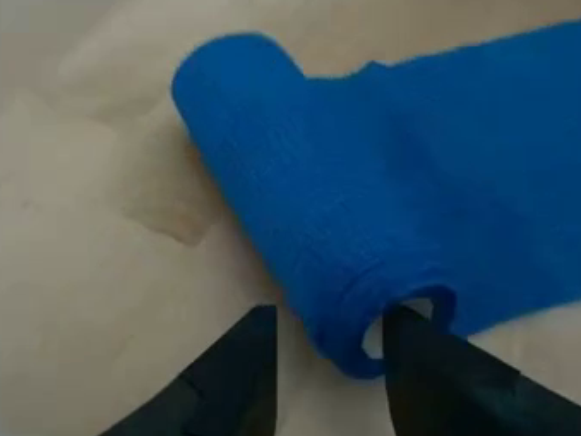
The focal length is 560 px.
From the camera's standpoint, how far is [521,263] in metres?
0.149

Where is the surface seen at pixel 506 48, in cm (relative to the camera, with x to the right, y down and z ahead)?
(7.9, -6.2, 20.6)

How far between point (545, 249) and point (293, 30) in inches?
4.86

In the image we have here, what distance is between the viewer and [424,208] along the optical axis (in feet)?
0.523

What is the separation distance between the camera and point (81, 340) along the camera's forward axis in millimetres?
137

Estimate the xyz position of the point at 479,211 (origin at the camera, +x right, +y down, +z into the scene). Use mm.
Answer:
(54, -2, 159)

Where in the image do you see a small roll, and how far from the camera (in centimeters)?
[285, 163], 13.1 centimeters

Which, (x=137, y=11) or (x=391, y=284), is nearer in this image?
(x=391, y=284)

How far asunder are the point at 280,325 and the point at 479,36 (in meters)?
0.143

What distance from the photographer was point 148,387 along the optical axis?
130mm

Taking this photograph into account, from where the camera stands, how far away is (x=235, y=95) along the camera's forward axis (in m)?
0.148

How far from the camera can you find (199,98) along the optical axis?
0.503 feet

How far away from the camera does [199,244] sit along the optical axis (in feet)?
0.509

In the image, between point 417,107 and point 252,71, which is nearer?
point 252,71

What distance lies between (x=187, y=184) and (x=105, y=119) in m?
0.042

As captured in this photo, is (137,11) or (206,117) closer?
(206,117)

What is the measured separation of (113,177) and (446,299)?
10.7 centimetres

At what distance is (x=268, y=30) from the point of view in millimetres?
216
